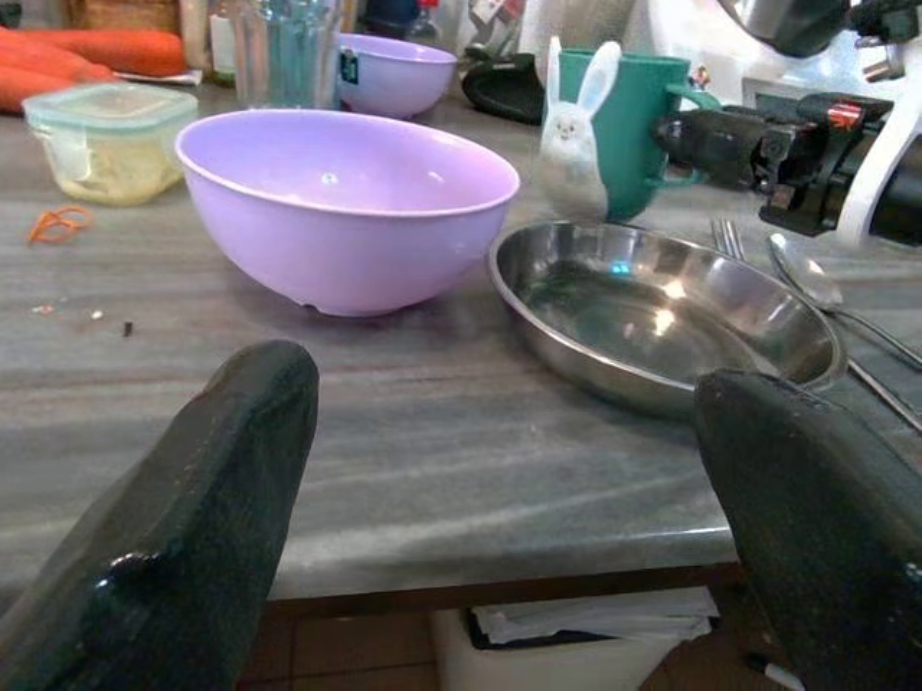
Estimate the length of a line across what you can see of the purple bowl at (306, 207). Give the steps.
Actual size ≈ 11.7 cm
Endpoints: (189, 188), (491, 238)
Size in pixels = √((491 − 189)² + (238 − 188)²) = 306 px
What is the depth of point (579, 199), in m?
0.343
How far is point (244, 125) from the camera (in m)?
0.273
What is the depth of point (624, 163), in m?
0.328
